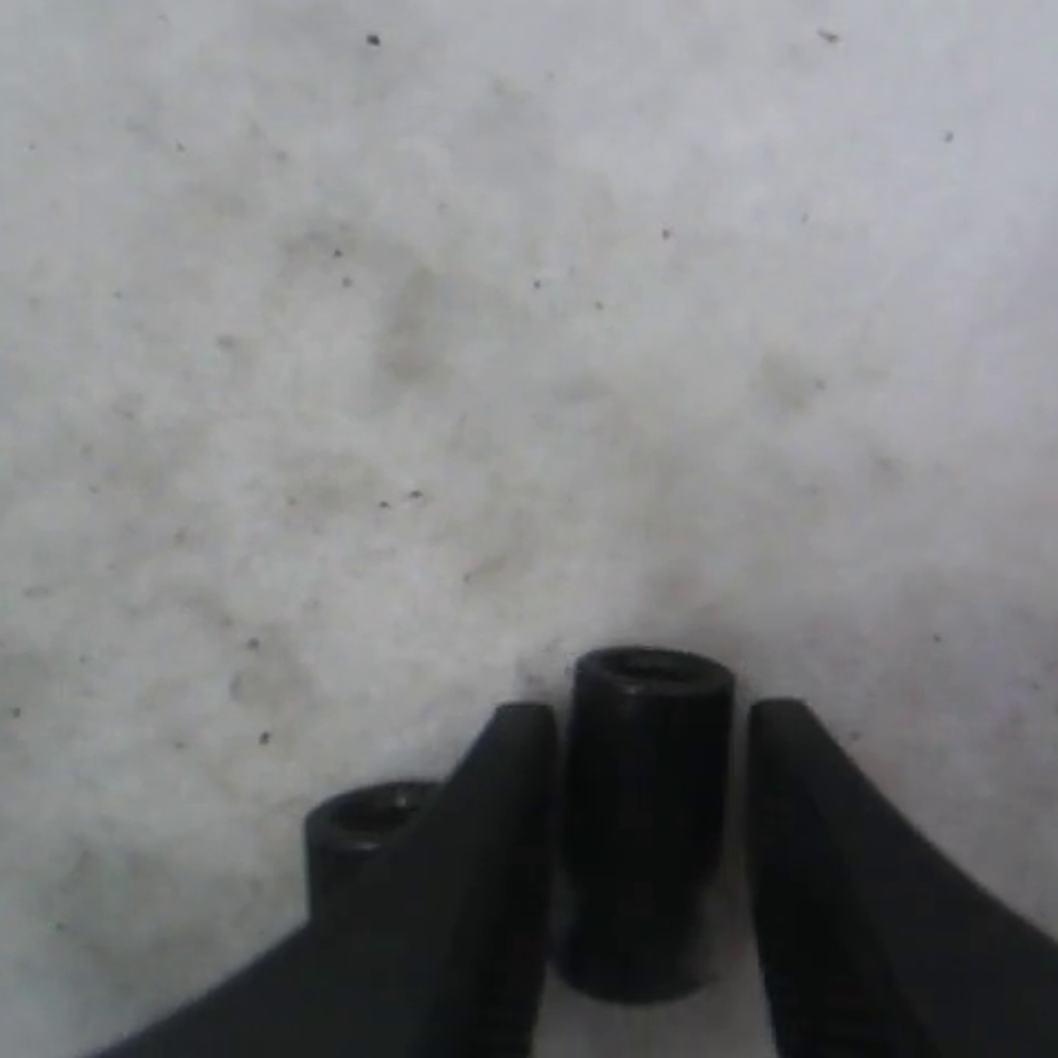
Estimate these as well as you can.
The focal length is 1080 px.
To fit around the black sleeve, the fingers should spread 17 millimeters.
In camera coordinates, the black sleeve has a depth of 110 millimeters.
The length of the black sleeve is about 36 millimeters.
